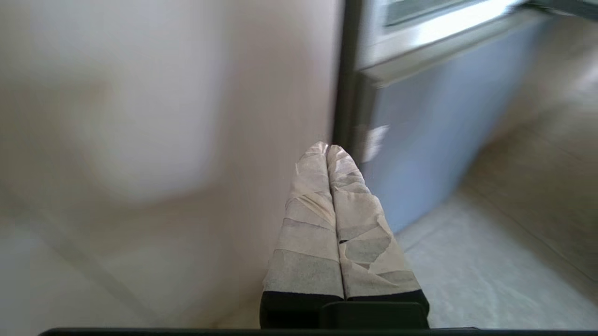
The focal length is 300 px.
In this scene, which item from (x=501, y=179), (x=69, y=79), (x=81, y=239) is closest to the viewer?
(x=69, y=79)

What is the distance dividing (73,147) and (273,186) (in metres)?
0.376

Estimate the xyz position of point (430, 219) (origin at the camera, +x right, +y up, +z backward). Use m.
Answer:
(0.547, -0.205, -1.273)

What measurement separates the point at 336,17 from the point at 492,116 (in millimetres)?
702

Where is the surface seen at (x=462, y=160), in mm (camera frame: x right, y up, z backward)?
(570, 30, -1063)

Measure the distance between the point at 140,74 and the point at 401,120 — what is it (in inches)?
18.75

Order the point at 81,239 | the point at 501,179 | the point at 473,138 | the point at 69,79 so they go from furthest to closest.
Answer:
1. the point at 501,179
2. the point at 473,138
3. the point at 81,239
4. the point at 69,79

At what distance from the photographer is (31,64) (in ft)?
1.008

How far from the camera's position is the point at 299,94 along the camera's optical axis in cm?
54.3

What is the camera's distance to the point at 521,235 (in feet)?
4.012

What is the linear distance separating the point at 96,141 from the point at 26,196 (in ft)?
0.364

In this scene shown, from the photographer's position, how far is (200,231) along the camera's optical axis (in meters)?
0.642

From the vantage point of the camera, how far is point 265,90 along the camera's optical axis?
49.3 centimetres

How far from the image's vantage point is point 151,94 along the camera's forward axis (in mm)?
393

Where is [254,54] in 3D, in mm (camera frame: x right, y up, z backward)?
(-60, 163, -438)

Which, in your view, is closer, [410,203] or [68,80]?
[68,80]

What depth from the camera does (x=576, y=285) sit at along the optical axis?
1.093 m

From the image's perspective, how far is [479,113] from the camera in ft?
2.817

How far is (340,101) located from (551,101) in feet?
5.300

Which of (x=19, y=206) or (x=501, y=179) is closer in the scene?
(x=19, y=206)

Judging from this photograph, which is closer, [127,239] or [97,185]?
[97,185]

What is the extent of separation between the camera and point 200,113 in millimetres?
452

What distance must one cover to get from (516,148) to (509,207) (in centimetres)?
41.2
